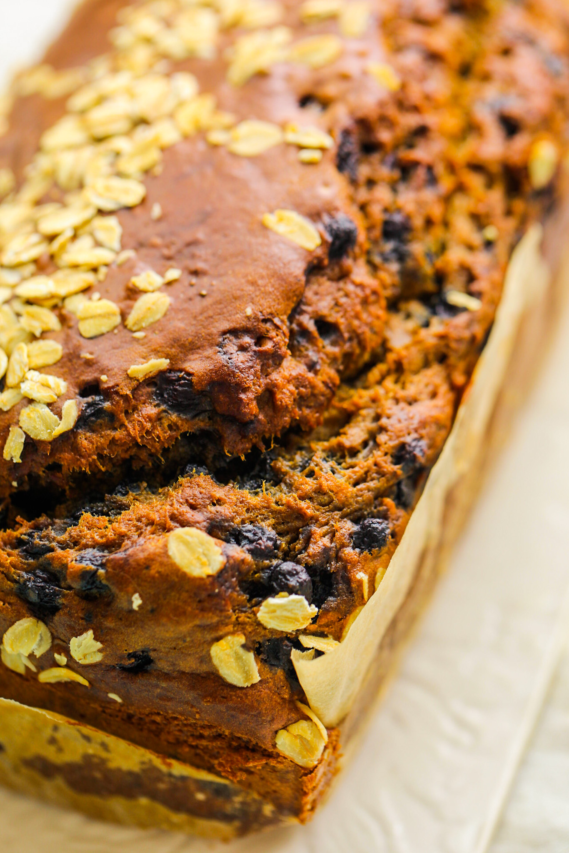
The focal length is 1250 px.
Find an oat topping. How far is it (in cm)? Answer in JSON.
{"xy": [286, 612], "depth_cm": 19.5}
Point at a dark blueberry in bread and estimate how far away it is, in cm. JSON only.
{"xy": [180, 394], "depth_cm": 20.4}
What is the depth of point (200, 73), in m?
0.248
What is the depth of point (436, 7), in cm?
26.0
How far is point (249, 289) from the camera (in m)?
0.210
